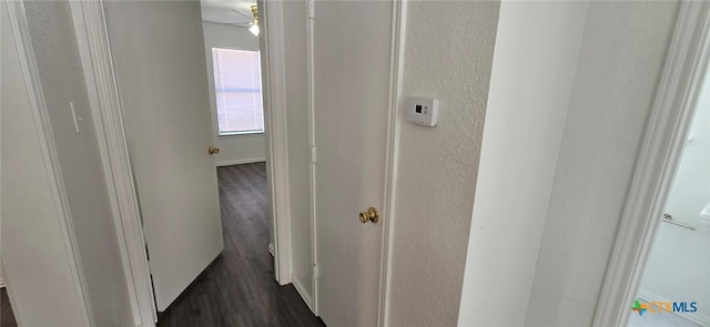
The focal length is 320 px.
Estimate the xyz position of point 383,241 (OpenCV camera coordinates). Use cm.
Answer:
(11, 30, 125)

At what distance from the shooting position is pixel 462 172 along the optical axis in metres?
0.87

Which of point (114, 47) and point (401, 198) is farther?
point (114, 47)

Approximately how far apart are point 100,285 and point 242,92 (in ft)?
15.0

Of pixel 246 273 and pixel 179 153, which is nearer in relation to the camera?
pixel 179 153

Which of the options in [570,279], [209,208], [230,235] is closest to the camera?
[570,279]

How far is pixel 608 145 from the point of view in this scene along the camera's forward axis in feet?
3.17

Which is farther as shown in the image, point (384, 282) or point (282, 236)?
point (282, 236)

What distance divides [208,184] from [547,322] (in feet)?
7.39

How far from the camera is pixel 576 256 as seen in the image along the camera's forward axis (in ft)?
3.56

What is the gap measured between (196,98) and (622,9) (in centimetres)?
227

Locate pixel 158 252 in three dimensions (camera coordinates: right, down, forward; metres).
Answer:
(-1.17, 0.53, 1.92)

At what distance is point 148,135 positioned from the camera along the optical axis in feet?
5.93

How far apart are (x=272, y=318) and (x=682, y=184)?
247cm

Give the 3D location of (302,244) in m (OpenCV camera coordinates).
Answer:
(-0.34, 0.53, 2.10)

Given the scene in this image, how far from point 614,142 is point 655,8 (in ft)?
1.19

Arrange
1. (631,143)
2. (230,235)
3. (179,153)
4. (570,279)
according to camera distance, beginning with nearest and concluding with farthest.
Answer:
(631,143), (570,279), (179,153), (230,235)

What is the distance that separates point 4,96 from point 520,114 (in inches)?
61.6

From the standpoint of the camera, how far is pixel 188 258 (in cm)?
220

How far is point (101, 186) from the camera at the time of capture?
1.55 m

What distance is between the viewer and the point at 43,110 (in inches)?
43.2

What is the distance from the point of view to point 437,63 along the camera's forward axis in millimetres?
901

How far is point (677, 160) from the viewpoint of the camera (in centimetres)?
87
